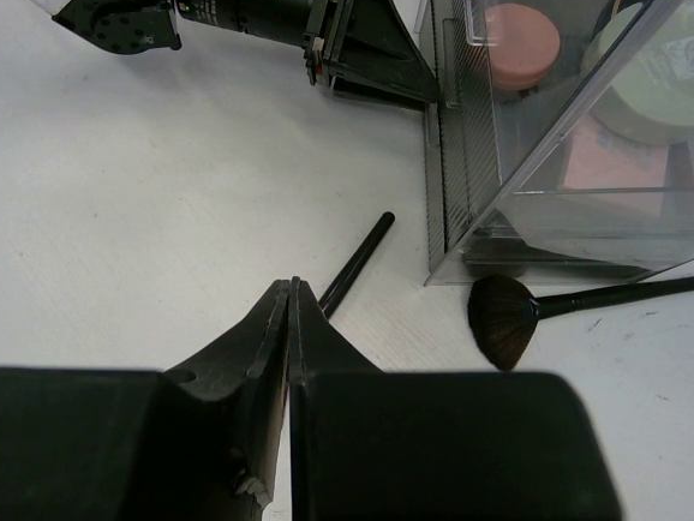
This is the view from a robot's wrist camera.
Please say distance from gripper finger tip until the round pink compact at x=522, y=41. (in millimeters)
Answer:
230 millimeters
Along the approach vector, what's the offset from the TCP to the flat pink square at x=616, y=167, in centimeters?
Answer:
10.8 centimeters
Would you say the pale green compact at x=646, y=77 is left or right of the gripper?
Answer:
right
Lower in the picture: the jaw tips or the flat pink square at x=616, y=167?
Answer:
the jaw tips
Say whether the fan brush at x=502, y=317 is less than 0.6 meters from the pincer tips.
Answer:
yes
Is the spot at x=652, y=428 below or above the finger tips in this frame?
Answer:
below
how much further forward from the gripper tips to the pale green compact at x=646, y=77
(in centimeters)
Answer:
13.5 centimeters
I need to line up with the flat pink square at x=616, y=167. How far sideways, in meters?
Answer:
right by 0.170 meters
